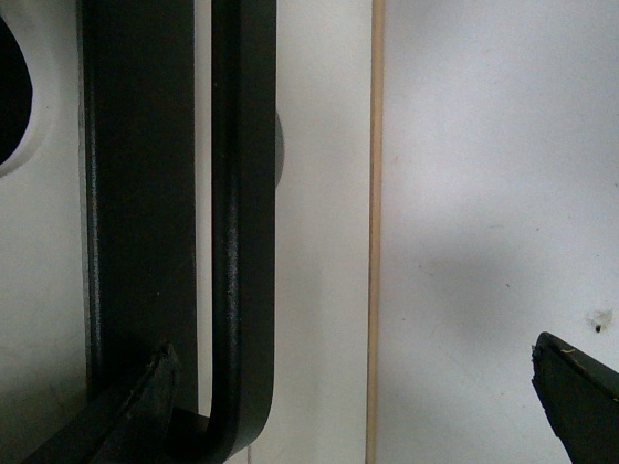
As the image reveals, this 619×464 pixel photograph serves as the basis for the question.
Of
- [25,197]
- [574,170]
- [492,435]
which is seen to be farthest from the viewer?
[492,435]

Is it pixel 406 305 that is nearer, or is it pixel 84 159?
pixel 84 159

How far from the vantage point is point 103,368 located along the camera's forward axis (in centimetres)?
9.0

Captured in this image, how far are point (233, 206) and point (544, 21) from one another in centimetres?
18.6

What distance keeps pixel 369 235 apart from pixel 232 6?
0.527ft

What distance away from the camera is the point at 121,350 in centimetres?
9.3

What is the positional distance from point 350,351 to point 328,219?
6.9 cm

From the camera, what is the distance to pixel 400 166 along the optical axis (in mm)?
233

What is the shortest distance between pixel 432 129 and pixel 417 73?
3.0 cm

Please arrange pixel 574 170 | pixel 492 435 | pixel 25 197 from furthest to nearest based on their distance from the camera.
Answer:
pixel 492 435 > pixel 574 170 > pixel 25 197

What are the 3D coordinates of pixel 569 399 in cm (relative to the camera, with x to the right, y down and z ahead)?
(5.2, 3.4, 8.8)

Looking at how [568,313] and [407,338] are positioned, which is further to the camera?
[407,338]

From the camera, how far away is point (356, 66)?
0.684ft

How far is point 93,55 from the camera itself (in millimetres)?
86

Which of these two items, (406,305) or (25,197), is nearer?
(25,197)

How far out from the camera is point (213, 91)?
0.083 meters

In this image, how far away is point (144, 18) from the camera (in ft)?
0.310

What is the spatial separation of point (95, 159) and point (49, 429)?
55 millimetres

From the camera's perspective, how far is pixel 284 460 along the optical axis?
0.540 ft

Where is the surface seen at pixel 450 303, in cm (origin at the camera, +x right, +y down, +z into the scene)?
(7.1, 3.6, 22.3)

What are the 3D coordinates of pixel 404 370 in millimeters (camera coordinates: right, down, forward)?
(51, 75, 237)

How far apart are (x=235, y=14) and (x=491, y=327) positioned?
188mm

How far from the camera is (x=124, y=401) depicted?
0.076 m
